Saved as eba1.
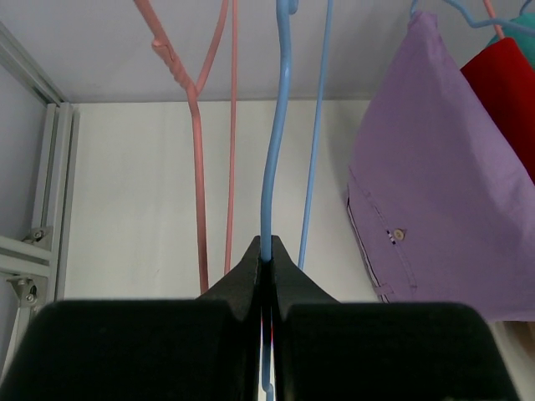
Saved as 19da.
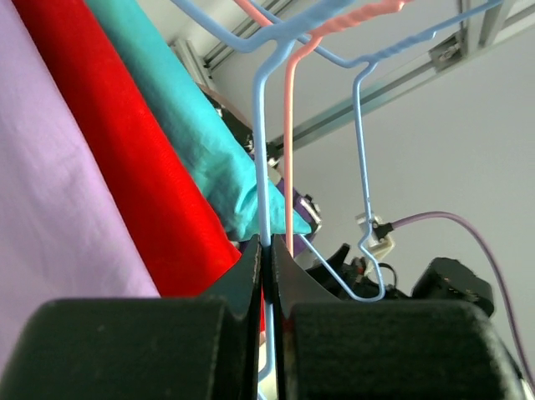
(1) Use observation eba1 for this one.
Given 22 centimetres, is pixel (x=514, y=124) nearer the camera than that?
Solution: No.
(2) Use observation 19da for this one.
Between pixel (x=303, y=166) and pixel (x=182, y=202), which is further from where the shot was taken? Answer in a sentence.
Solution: It's pixel (x=303, y=166).
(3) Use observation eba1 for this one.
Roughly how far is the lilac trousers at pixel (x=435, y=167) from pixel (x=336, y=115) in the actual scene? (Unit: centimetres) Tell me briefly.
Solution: 34.5 centimetres or so.
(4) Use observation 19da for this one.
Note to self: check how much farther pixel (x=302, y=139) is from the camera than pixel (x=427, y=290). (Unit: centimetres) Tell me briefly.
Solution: By about 25.5 centimetres.
